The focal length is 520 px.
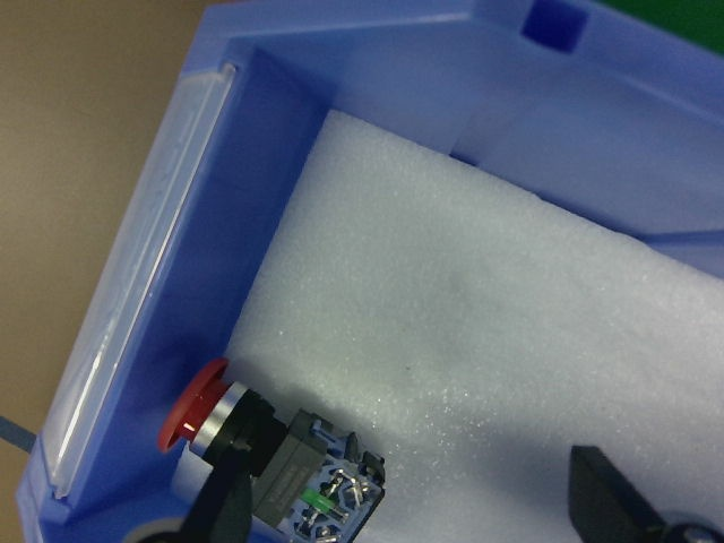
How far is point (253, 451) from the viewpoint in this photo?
0.615 ft

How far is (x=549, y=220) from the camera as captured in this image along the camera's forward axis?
207 millimetres

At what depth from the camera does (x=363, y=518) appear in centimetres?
18.4

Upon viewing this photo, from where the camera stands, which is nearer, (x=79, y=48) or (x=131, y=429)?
(x=131, y=429)

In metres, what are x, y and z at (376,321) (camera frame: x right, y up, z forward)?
(0.004, -0.020, 0.213)

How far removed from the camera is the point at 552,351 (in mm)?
209

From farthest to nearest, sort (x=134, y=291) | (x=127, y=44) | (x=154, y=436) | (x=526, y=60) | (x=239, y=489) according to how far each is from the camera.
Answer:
(x=127, y=44), (x=154, y=436), (x=134, y=291), (x=239, y=489), (x=526, y=60)

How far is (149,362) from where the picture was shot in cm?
18.7

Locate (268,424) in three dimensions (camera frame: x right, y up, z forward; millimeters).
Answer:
(-35, -55, 192)

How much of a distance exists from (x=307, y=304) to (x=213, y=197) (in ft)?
0.194

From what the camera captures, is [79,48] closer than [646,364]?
No

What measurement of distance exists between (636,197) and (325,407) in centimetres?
13.8

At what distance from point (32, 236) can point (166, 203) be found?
0.113m

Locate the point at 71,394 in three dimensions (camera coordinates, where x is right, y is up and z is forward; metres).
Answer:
(-0.105, -0.043, 0.188)

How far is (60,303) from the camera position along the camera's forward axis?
246 millimetres

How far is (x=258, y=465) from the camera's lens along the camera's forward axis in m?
0.187

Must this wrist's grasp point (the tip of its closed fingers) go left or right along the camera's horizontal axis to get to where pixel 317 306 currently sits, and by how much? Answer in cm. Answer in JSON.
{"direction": "left", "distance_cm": 3.2}

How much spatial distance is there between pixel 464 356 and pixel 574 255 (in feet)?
0.194

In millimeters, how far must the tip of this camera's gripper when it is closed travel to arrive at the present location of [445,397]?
56

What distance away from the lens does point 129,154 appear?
9.50 inches

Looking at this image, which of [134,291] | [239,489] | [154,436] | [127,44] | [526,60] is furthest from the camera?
[127,44]

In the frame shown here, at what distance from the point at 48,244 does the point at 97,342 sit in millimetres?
91

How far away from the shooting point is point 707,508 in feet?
0.679

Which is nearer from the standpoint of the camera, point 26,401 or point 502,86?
point 502,86

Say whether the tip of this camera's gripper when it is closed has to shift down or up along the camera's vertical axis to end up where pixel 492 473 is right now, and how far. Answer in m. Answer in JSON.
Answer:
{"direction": "down", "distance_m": 0.023}

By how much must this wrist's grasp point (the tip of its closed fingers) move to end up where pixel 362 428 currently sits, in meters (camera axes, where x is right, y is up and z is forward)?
(-0.014, -0.006, 0.054)
